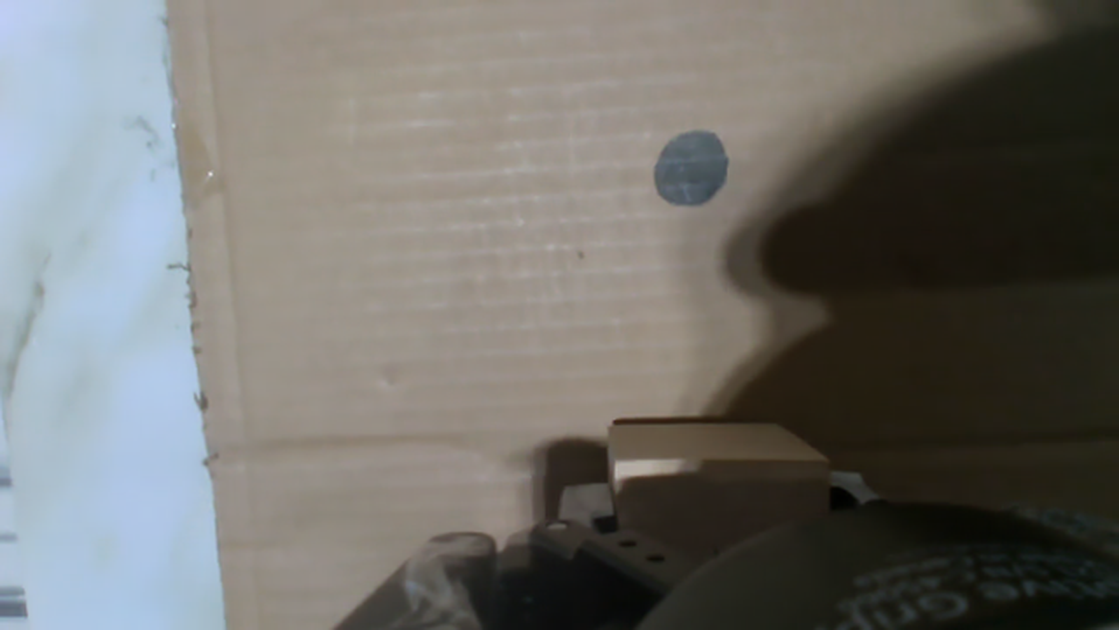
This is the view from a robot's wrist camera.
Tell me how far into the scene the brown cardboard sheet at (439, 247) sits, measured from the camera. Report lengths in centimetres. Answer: About 24.4 cm.
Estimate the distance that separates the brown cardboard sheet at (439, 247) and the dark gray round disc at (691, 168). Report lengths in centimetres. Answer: About 8.0 cm.
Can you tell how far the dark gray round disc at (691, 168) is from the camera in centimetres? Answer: About 23.6 cm.
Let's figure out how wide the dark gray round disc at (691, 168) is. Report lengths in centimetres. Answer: About 2.1 cm.
